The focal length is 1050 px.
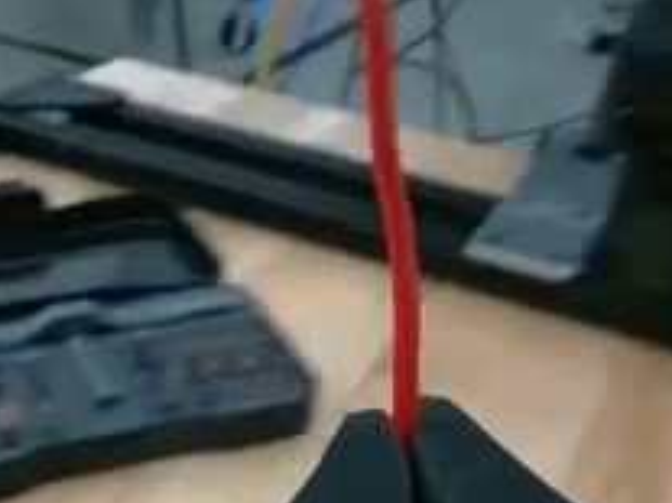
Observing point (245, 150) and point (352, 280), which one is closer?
point (352, 280)

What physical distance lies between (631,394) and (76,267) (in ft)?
0.82

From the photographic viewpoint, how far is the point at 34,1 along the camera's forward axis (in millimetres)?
3404

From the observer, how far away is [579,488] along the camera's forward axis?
387 millimetres

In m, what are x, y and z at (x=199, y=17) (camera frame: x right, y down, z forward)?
(-0.408, -0.694, 3.138)

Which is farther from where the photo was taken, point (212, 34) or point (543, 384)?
point (212, 34)

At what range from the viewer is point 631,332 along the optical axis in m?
0.48

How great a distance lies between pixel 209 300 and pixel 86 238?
0.09 meters

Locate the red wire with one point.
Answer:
(394, 206)

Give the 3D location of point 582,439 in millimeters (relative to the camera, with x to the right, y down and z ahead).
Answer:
(96, 74, 414)

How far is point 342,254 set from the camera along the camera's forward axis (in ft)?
1.73

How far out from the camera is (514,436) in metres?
0.41

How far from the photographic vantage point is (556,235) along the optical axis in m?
0.51

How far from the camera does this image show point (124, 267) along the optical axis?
1.568ft

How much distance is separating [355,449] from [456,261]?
41.7 centimetres

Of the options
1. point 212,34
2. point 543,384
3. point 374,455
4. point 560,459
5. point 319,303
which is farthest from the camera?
point 212,34

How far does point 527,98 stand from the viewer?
276.1 centimetres

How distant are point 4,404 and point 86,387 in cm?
2.9
